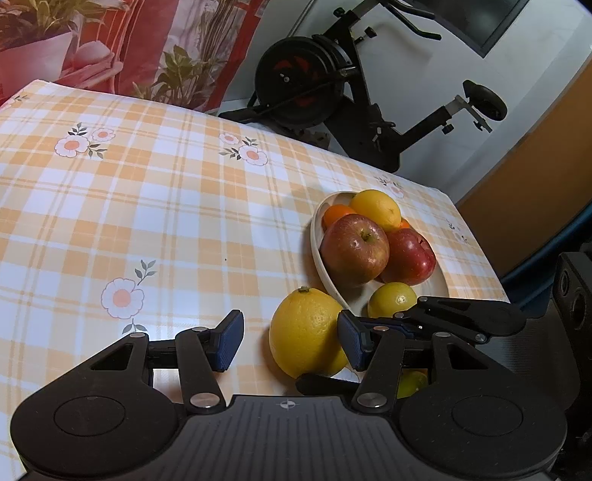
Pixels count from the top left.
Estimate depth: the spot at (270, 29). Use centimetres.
115.6 cm
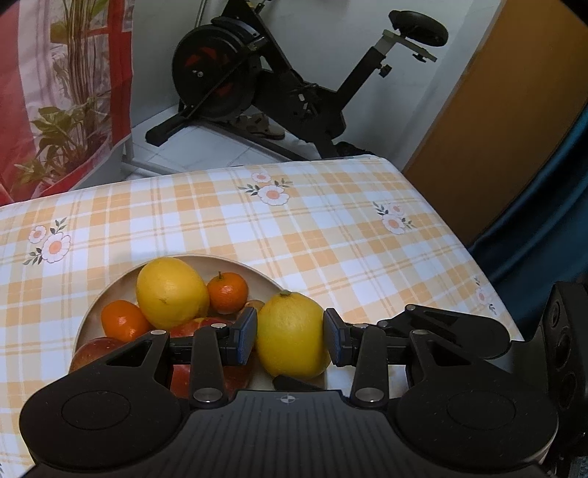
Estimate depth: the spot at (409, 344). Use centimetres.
9.1 cm
